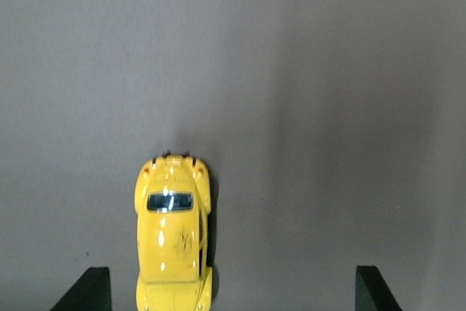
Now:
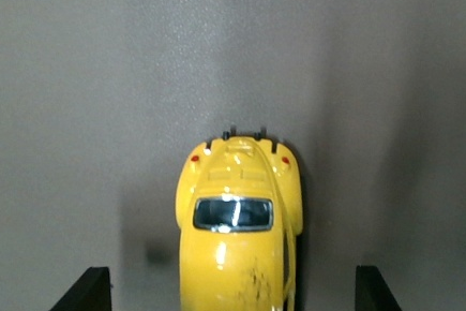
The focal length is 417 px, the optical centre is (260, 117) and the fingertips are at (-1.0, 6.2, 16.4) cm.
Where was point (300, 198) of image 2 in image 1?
[209, 192]
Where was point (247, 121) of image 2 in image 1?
[178, 147]
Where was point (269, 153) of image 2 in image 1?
[191, 166]
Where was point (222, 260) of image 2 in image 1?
[163, 228]
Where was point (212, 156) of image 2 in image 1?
[157, 168]
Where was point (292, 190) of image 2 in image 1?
[204, 187]
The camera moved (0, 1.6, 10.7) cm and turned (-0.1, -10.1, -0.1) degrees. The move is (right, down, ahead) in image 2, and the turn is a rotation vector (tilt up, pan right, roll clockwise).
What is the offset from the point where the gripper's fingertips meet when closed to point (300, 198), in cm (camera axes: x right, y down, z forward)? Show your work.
Same point in image 1: (209, 192)
Lens distortion: small
Without the rotation = (209, 192) rotated by (0.1, 10.1, 0.1) degrees = (283, 191)
Disparity in x = 283 − 300 = -17 px
Pixels from centre = 283 − 260 = 23 px
Depth = (focal length × move right − pixels from centre × move ahead) / disparity = (417 × 0 − 23 × 10.7) / (-17) = (0 − 246.1) / (-17) = -246.1 / (-17) = 14.5 cm
Right of the camera = (x − centre x) × depth / focal length = (300 − 260) × 14.5 / 417 = 1.4 cm
Down from the camera = (y − centre y) × depth / focal length = (198 − 117) × 14.5 / 417 = 2.8 cm
From the fingertips = (right, down, depth) − fingertips = (1.4, 2.8, 14.5) − (-1.0, 6.2, 16.4) = (2.4, -3.4, -1.9) cm
If I closed now, would that point be between the fingertips? no
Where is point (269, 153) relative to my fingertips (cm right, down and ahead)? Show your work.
Same point in image 1: (191, 166)
Lens distortion: small, but the point shifts too little to triangulate reliably
Depth ≈ 14.7 cm
Right of the camera = (x − centre x) × depth / focal length = (269 − 260) × 14.7 / 417 = 0.3 cm
Down from the camera = (y − centre y) × depth / focal length = (153 − 117) × 14.7 / 417 = 1.3 cm
From the fingertips = (right, down, depth) − fingertips = (0.3, 1.3, 14.7) − (-1.0, 6.2, 16.4) = (1.3, -4.9, -1.7) cm
If I closed now, would that point be between the fingertips? no
